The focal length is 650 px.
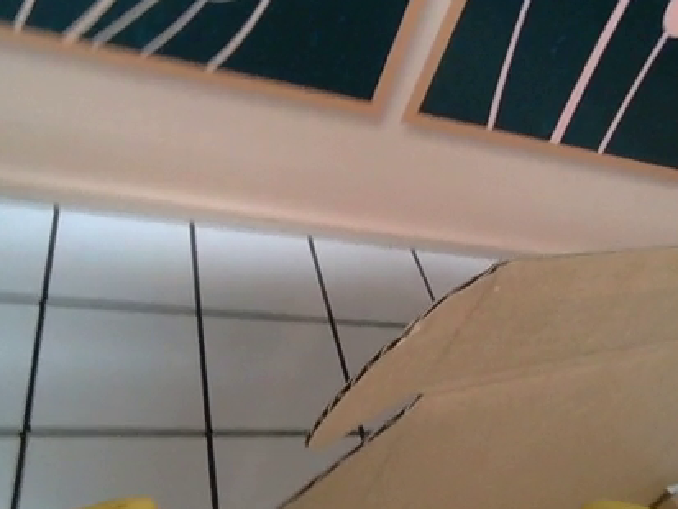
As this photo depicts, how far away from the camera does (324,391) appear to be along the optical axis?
1.435ft

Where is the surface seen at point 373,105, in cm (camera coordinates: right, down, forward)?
(2.9, -12.1, 54.0)

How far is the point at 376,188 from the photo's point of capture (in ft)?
1.946

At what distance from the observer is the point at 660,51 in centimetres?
56.2

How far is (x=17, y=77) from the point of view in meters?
0.466

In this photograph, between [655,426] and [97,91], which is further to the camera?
[97,91]

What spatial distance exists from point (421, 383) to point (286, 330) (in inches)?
12.43

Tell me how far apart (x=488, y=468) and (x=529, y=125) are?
1.376ft

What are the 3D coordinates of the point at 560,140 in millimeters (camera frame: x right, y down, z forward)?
(206, -105, 602)

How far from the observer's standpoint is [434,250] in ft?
2.001

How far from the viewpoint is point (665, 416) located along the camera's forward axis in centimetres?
28.0

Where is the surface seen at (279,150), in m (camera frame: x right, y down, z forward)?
(-0.049, -0.086, 0.548)

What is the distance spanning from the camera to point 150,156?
0.526 m

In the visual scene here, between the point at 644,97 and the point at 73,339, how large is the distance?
20.48 inches

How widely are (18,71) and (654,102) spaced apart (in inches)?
20.88

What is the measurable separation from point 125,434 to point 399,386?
0.262m

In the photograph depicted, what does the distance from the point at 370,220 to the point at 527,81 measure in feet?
0.602

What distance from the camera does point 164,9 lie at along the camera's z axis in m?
0.458

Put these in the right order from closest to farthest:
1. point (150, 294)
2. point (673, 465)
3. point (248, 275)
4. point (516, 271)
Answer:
point (516, 271) < point (673, 465) < point (150, 294) < point (248, 275)

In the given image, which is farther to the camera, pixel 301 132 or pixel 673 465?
pixel 301 132

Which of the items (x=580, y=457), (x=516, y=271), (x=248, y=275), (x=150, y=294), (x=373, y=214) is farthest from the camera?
(x=373, y=214)

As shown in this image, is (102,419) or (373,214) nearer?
(102,419)

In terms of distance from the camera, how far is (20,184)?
0.502m
